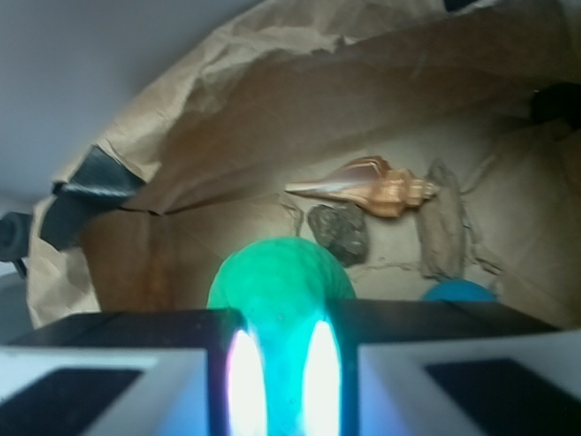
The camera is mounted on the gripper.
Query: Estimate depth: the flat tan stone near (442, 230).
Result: 0.163 m
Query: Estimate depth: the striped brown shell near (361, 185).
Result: 0.172 m
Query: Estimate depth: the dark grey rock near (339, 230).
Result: 0.167 m
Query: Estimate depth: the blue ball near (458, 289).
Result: 0.146 m
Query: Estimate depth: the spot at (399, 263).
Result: 0.176 m
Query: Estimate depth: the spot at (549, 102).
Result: 0.150 m
